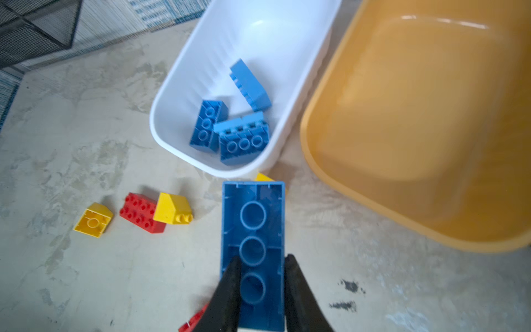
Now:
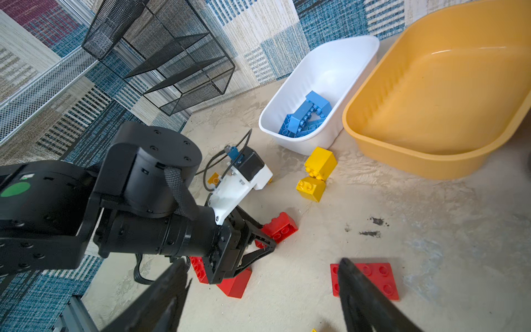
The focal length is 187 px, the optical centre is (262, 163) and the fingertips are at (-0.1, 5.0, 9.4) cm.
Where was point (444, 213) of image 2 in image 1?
[427, 272]
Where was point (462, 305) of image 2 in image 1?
out of view
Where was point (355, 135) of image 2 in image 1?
[320, 173]
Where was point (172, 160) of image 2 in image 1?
out of view
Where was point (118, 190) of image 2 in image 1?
out of view
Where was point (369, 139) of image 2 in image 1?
[339, 185]
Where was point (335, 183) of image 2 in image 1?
[288, 224]
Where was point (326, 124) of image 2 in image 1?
[274, 146]
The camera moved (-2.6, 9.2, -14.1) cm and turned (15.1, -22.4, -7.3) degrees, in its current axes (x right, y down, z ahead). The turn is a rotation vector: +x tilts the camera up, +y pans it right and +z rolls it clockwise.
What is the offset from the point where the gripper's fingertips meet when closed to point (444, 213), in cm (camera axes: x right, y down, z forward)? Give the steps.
In image 1: (427, 272)
Lens distortion: small
Without the rotation = (427, 272) rotated by (-15.1, 22.4, 7.3) degrees = (747, 571)
Disparity in y = 571 - 213 = 358 px
Pixels from centre = 571 - 163 = 408 px
Depth = (focal length × move down - pixels from centre × move ahead) / disparity = (187 × 9.2 - 408 × (-14.1)) / 358 = (1720.4 - (-5752.8)) / 358 = 7473.2 / 358 = 20.9 cm
Right of the camera ≈ 20.4 cm
Down from the camera ≈ 5.2 cm
Offset = (right, down, depth) - fingertips = (20.4, 5.2, 20.9) - (-0.1, 5.0, 9.4) = (20.5, 0.2, 11.5) cm
Between the fingers? no
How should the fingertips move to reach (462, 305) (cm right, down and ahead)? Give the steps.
In image 1: out of view, so can't triangulate
Estimated depth ≈ 17.1 cm
Right of the camera ≈ 18.4 cm
Down from the camera ≈ 12.2 cm
Offset = (right, down, depth) - fingertips = (18.4, 12.2, 17.1) - (-0.1, 5.0, 9.4) = (18.5, 7.2, 7.7) cm
Between the fingers? no
